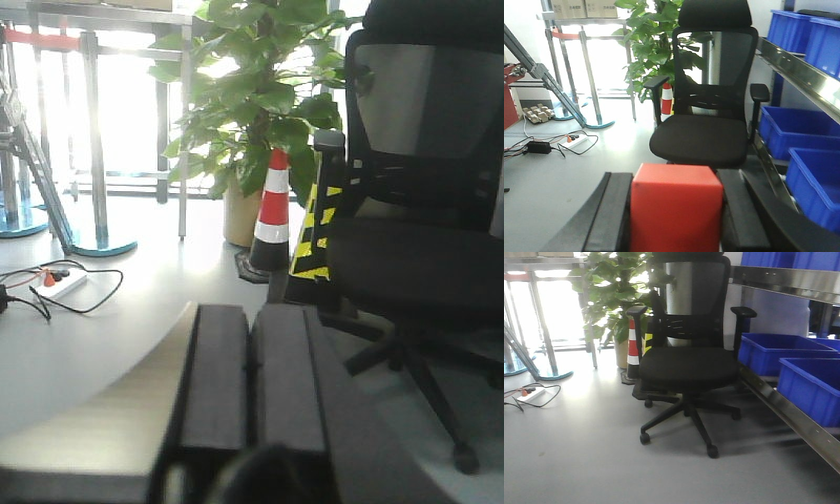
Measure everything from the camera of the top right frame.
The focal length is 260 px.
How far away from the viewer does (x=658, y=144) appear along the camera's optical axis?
126.8 cm

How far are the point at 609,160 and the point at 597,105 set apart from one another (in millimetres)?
698

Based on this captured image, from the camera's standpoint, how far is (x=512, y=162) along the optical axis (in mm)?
1938

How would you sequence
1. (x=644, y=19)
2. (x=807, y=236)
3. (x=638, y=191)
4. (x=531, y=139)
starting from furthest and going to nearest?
(x=531, y=139)
(x=644, y=19)
(x=638, y=191)
(x=807, y=236)

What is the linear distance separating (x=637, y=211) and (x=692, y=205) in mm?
19

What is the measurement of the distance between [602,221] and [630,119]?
2.493m

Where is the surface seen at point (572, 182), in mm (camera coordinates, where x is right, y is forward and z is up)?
(-655, 1697, -439)

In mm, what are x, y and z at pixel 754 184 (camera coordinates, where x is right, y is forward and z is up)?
(29, 92, -25)

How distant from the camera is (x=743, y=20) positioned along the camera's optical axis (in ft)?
4.542

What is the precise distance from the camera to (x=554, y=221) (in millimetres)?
1406

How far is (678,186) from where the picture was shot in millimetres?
87

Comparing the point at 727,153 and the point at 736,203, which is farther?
the point at 727,153

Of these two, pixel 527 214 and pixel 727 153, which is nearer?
pixel 727 153

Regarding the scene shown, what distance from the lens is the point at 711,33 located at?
4.868 ft

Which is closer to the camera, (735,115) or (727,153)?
(727,153)

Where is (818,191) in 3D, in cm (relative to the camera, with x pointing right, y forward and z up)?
(48.5, 87.1, -25.4)

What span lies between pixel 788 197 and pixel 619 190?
3.674 ft

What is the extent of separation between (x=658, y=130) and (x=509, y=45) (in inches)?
38.47

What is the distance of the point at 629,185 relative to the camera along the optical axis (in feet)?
0.299

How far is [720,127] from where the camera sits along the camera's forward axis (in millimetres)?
1394

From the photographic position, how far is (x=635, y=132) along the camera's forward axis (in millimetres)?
2282

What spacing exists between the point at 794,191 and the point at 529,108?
2.678 meters

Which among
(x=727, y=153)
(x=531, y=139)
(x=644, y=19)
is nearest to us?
(x=727, y=153)
